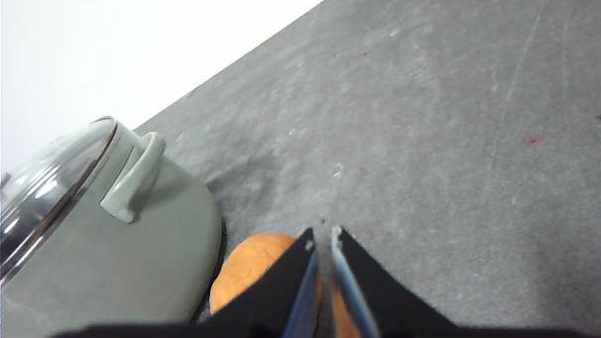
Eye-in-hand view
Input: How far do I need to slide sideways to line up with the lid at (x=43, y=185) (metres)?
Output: left 0.267
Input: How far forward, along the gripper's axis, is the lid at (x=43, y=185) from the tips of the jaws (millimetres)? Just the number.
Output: 271
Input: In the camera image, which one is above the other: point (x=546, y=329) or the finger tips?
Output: the finger tips
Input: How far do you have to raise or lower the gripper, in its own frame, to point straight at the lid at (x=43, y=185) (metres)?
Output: down 0.112
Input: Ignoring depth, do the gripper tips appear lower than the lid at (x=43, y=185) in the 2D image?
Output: yes
